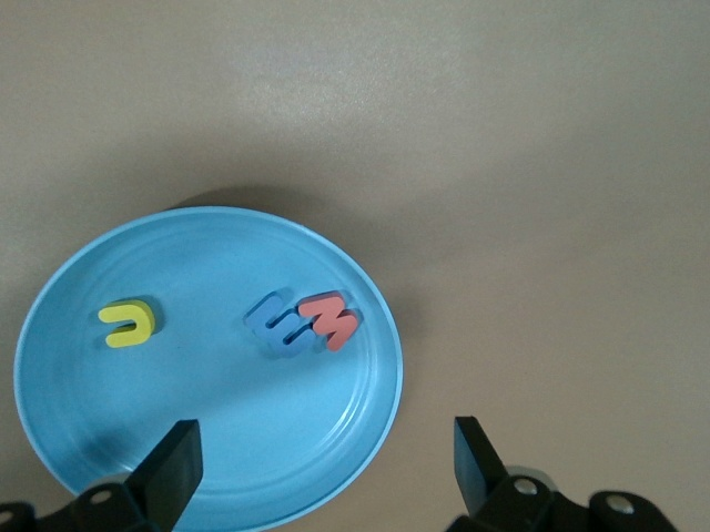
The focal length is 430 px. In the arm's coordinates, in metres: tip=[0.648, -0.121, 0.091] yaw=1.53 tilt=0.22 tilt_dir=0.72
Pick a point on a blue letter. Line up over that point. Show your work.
Blue letter: at (277, 321)
Where the gripper would land: (314, 333)
Gap right in the image: about -0.019 m
Gap up in the image: about 0.007 m
Image right, in the arm's axes = (cos(yaw), sin(yaw)) = (cos(1.53), sin(1.53)) = (0.041, 0.999)
Image up, in the arm's axes = (-sin(yaw), cos(yaw)) = (-0.999, 0.041)
Move = gap right * image right + gap up * image up = -0.019 * (0.041, 0.999) + 0.007 * (-0.999, 0.041) = (-0.008, -0.019) m
Goal = tip + move = (0.648, -0.121) + (-0.008, -0.019) = (0.640, -0.140) m
Length of the move = sqrt((-0.008)^2 + (-0.019)^2) = 0.021 m
Lined up to begin with (within 0.02 m)? 0.021 >= 0.02, so no
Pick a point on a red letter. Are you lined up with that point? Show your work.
Red letter: at (331, 319)
Where the gripper would land: (314, 333)
Gap right in the image: about 0.010 m
Gap up in the image: about 0.008 m
Image right, in the arm's axes = (cos(yaw), sin(yaw)) = (cos(1.53), sin(1.53)) = (0.041, 0.999)
Image up, in the arm's axes = (-sin(yaw), cos(yaw)) = (-0.999, 0.041)
Move = gap right * image right + gap up * image up = 0.010 * (0.041, 0.999) + 0.008 * (-0.999, 0.041) = (-0.008, 0.010) m
Goal = tip + move = (0.648, -0.121) + (-0.008, 0.010) = (0.640, -0.111) m
Length of the move = sqrt((-0.008)^2 + 0.010^2) = 0.013 m
Lined up (within 0.02 m)? 0.013 < 0.02, so yes
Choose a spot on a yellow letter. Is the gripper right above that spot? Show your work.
Yellow letter: at (129, 321)
Where the gripper would land: (314, 333)
Gap right in the image: about -0.099 m
Gap up in the image: about 0.013 m
Image right, in the arm's axes = (cos(yaw), sin(yaw)) = (cos(1.53), sin(1.53)) = (0.041, 0.999)
Image up, in the arm's axes = (-sin(yaw), cos(yaw)) = (-0.999, 0.041)
Move = gap right * image right + gap up * image up = -0.099 * (0.041, 0.999) + 0.013 * (-0.999, 0.041) = (-0.017, -0.098) m
Goal = tip + move = (0.648, -0.121) + (-0.017, -0.098) = (0.631, -0.219) m
Length of the move = sqrt((-0.017)^2 + (-0.098)^2) = 0.099 m
Lined up (within 0.02 m)? 0.099 >= 0.02, so no
